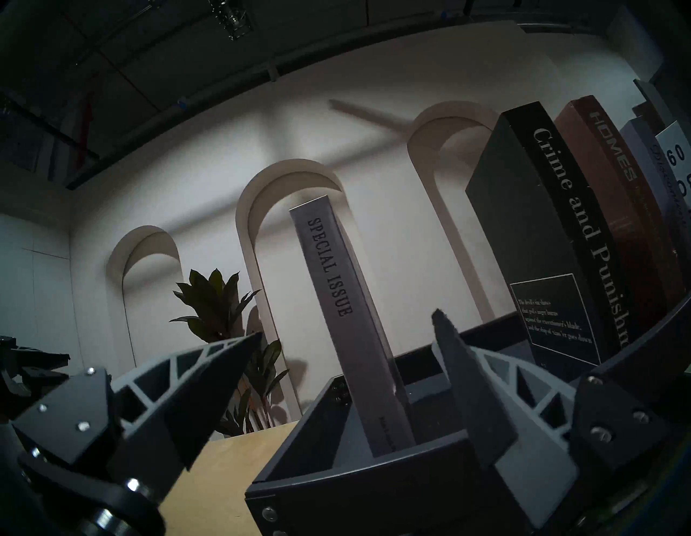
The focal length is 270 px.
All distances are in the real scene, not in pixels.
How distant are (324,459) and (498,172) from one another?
0.365 meters

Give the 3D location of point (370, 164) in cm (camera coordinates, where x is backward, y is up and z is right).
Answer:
(-175.6, 71.2, 19.3)

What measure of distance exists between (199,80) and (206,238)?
309.8cm

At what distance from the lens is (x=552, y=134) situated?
183mm

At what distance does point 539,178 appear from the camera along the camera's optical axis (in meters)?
0.186

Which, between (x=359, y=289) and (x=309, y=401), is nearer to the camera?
(x=359, y=289)

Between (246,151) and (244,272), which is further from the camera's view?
(246,151)

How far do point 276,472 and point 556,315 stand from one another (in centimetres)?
29.4

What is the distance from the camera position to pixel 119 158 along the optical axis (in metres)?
2.142

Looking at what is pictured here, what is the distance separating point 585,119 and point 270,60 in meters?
2.509

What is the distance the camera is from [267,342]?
1653 millimetres

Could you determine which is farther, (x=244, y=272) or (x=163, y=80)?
(x=163, y=80)

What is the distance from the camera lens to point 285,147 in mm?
1864

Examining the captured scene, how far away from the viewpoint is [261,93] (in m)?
1.982

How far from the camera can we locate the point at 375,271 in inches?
64.29

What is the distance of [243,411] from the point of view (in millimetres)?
1373

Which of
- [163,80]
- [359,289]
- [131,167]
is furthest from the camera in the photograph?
[163,80]

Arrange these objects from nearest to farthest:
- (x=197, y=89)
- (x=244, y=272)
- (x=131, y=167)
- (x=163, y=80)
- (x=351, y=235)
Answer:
(x=244, y=272) < (x=351, y=235) < (x=131, y=167) < (x=163, y=80) < (x=197, y=89)

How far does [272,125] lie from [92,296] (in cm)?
203.7

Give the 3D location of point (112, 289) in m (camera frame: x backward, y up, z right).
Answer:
(-1.954, -0.165, -1.925)

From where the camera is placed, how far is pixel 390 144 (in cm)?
176.2

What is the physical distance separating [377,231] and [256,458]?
4.533ft

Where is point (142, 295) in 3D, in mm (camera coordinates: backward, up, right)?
(-2024, -212, -1673)
